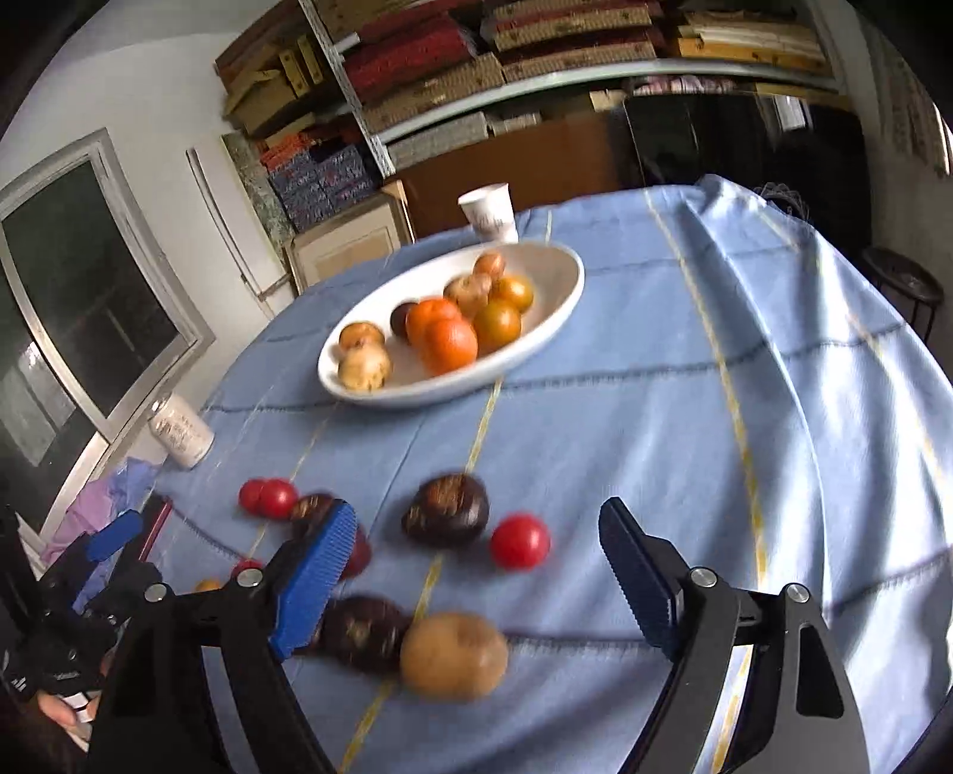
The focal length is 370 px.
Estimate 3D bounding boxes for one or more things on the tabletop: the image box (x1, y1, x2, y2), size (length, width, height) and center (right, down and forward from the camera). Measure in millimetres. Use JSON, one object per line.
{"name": "brown round potato", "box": [400, 613, 509, 701], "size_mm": [39, 34, 29], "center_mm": [-6, 109, 117]}
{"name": "red cherry tomato", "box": [490, 513, 551, 570], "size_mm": [25, 21, 21], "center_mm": [21, 71, 153]}

